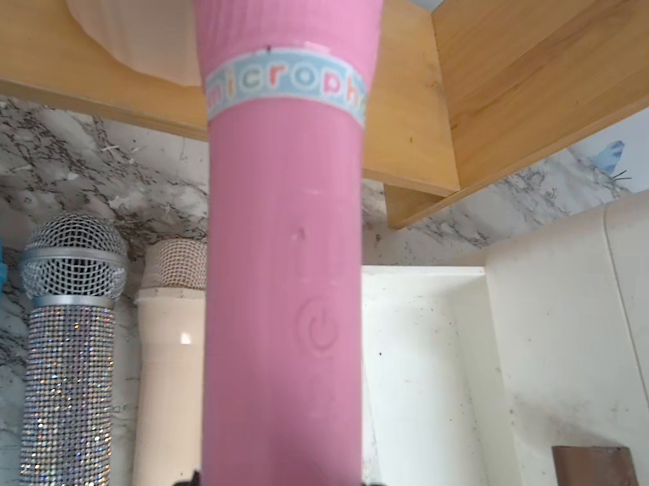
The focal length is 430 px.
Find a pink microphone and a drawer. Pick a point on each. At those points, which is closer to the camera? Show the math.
Pink microphone: at (283, 268), depth ≈ 7.7 cm
Drawer: at (419, 399), depth ≈ 34.2 cm
Comparison: 7.7 < 34.2
Closer to the camera: pink microphone
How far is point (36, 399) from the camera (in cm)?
19.7
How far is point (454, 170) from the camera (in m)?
0.32
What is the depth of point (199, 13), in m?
0.09
